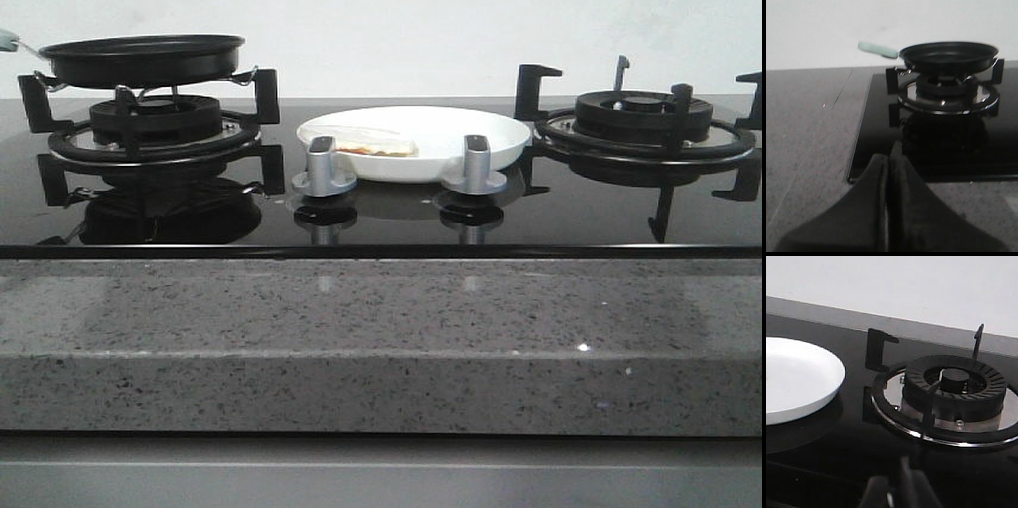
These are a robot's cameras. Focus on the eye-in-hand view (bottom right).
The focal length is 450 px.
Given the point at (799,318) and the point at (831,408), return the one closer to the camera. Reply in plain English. Of the two, the point at (799,318) and the point at (831,408), the one nearest the camera is the point at (831,408).
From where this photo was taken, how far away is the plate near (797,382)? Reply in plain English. From where the picture was taken, the plate near (797,382) is about 50 centimetres away.
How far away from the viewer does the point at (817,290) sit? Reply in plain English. From the lens, the point at (817,290) is about 79 centimetres away.
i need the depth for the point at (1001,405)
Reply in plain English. From where the picture was taken, the point at (1001,405) is about 47 centimetres away.
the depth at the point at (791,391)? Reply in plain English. The point at (791,391) is at a depth of 48 centimetres.
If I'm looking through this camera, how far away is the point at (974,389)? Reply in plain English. In this image, the depth of the point at (974,389) is roughly 49 centimetres.
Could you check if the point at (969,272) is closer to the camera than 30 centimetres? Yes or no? No
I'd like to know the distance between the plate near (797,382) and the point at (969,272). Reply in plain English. The actual distance between the plate near (797,382) and the point at (969,272) is close to 35 centimetres.
